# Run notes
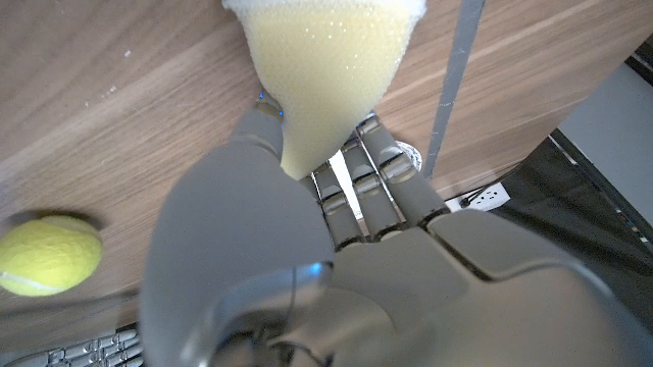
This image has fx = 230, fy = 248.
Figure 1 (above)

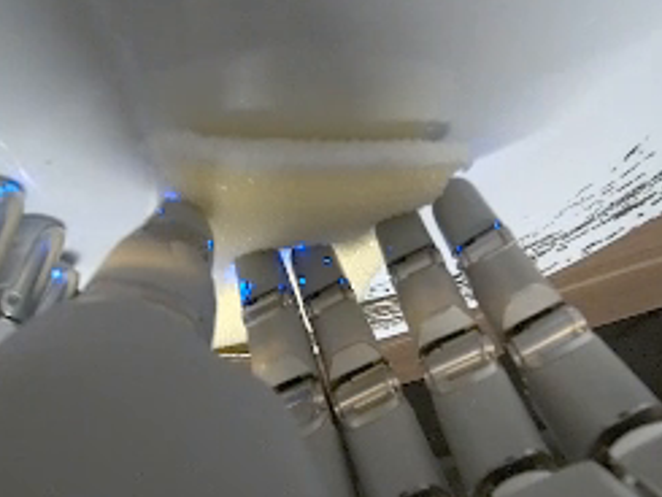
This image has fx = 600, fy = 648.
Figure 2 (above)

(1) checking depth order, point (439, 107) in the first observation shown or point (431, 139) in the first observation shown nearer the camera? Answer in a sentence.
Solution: Point (439, 107) in the first observation shown is the nearer one.
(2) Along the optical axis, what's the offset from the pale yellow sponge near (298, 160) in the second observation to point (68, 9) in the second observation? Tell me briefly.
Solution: Estimated -3.3 centimetres.
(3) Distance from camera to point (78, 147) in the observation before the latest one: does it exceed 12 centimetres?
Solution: yes
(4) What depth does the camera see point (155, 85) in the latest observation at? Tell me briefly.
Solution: Maybe 12.1 centimetres.
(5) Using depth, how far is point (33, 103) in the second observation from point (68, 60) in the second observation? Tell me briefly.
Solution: 1.4 centimetres
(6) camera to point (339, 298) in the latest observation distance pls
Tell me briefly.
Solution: About 12.9 centimetres from the camera.
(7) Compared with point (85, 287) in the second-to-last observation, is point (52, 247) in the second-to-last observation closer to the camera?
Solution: yes
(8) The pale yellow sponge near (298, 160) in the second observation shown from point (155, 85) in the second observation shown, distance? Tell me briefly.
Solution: Roughly 3.4 centimetres.
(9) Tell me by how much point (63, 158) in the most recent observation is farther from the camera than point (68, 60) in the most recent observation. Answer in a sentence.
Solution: Point (63, 158) in the most recent observation is 2.3 centimetres farther back.
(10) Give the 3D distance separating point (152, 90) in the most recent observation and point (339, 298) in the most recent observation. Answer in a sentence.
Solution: The distance is about 5.2 centimetres.
